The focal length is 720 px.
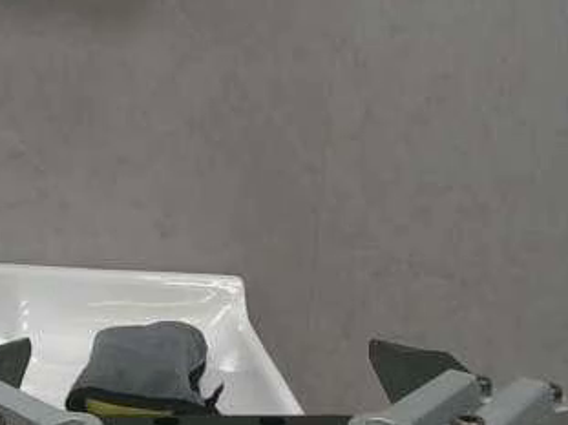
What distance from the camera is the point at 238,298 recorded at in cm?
69.5

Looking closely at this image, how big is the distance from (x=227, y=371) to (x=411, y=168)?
305 millimetres

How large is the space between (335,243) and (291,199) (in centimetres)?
6.7

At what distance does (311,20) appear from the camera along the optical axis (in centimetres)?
70.9

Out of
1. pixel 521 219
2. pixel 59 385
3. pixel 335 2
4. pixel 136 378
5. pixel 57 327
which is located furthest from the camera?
pixel 521 219

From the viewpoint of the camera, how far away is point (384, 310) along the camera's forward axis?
2.568ft

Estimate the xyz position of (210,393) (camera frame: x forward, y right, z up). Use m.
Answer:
(0.542, -0.056, -0.137)

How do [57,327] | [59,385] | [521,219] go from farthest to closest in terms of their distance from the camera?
[521,219] → [57,327] → [59,385]

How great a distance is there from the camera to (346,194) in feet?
2.46

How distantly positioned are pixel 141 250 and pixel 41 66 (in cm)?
20.7

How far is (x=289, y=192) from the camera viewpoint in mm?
734

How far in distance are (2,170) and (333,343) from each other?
387mm

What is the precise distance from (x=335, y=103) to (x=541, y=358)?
14.46 inches

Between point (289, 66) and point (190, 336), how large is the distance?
0.28 m

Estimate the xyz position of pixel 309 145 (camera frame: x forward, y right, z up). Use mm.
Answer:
(731, 24, 69)

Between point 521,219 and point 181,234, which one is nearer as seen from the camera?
point 181,234

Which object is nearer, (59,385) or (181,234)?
(59,385)

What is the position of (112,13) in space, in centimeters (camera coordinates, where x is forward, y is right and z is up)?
(65.9, -16.4, 19.1)

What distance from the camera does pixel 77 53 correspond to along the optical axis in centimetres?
65.6

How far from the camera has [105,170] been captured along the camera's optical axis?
682 mm

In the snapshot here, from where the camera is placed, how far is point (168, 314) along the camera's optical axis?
0.68 meters

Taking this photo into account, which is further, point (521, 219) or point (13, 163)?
point (521, 219)

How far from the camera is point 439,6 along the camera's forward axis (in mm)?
739
